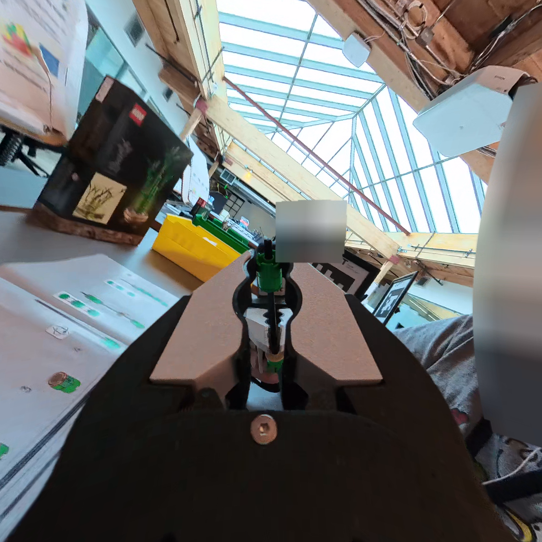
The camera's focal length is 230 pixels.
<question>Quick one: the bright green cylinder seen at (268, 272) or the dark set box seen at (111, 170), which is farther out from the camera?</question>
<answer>dark set box</answer>
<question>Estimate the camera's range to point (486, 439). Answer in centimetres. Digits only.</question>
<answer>26.7</answer>
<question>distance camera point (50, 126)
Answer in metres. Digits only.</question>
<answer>0.320</answer>
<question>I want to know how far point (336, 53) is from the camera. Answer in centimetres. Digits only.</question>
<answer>486.2</answer>
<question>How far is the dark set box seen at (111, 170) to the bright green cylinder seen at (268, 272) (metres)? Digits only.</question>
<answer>0.420</answer>
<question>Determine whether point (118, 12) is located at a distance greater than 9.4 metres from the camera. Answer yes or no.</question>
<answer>No.</answer>
